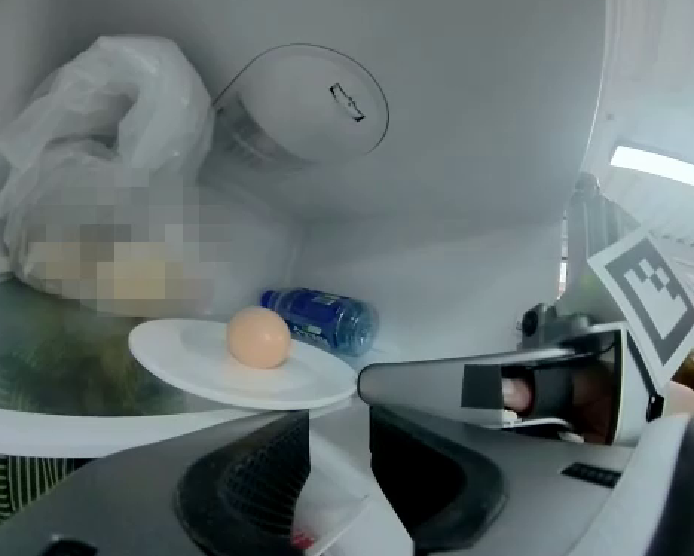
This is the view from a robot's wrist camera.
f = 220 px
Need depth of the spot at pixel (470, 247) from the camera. approximately 26 centimetres
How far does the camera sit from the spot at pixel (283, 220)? approximately 40 centimetres
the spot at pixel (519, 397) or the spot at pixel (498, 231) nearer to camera the spot at pixel (519, 397)
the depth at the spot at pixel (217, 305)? approximately 30 centimetres
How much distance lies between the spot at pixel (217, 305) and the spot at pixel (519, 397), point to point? approximately 35 centimetres
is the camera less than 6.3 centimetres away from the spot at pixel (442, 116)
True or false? false
